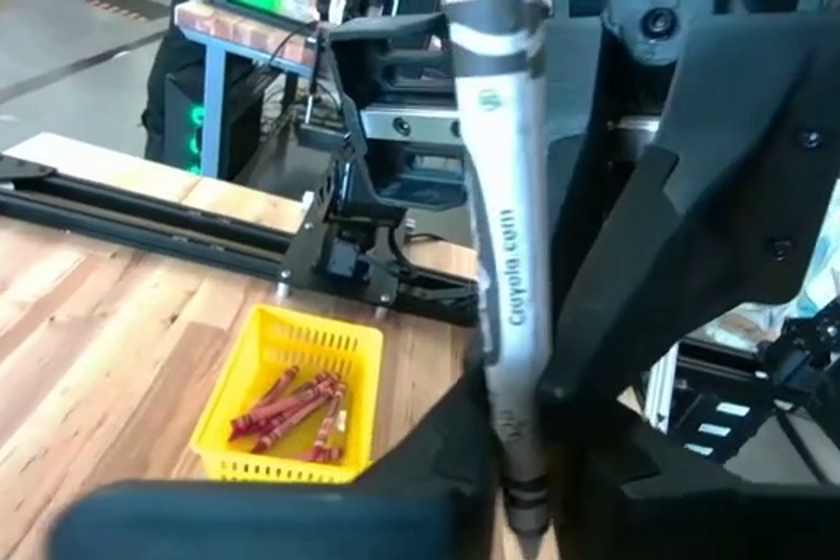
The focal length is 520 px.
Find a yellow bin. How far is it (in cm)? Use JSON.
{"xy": [287, 338], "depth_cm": 45.7}
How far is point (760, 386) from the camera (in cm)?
68.1
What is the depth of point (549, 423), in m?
0.08
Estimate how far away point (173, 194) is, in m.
0.63
